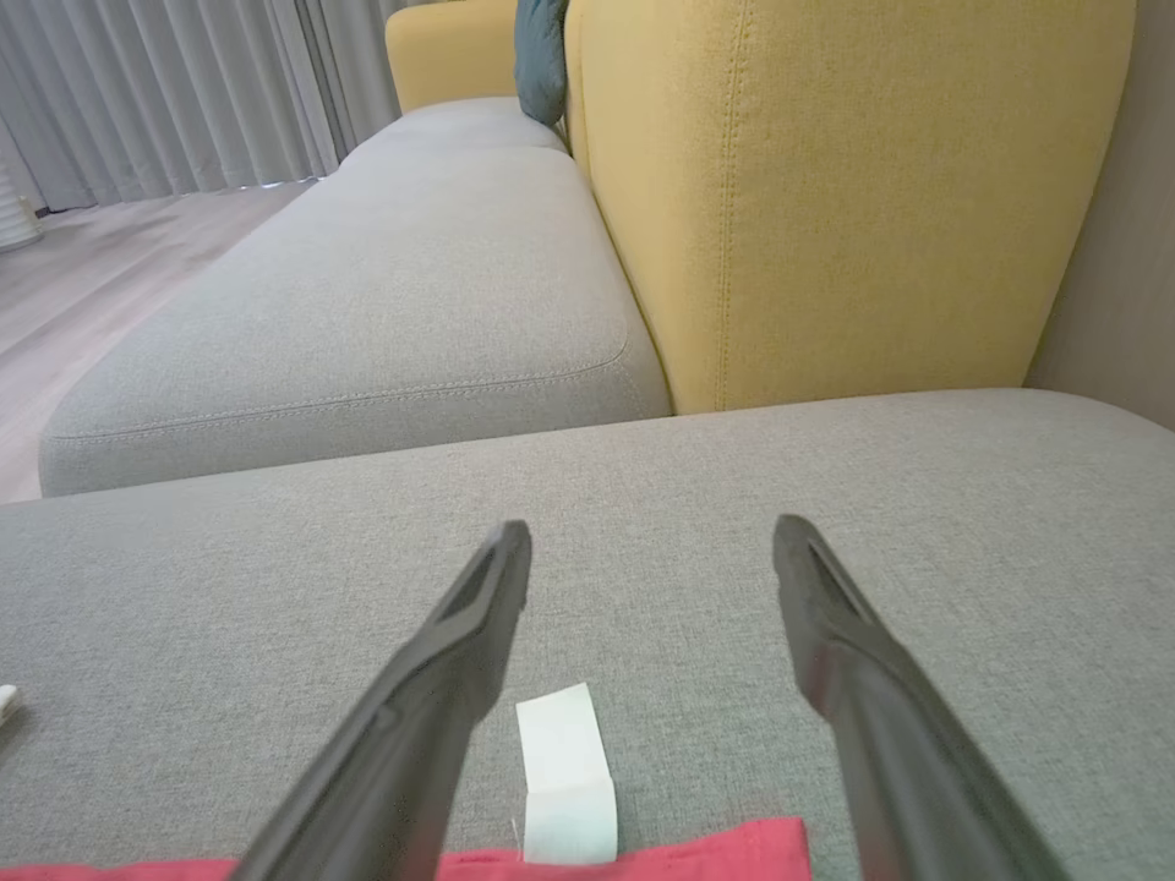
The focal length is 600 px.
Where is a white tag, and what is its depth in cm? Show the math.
Pixel: (563, 770)
Endpoints: (525, 776), (610, 773)
Span in pixels = √((610 - 525)² + (776 - 773)²) = 85 px
True span ≈ 2.6 cm
Distance = focal length × true span / span in pixels = 600 × 2.6 / 85 = 18.4 cm
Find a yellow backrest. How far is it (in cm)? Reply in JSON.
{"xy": [840, 184], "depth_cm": 39.6}
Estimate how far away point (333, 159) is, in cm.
307.9
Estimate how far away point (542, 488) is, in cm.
31.6
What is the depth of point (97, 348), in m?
1.496
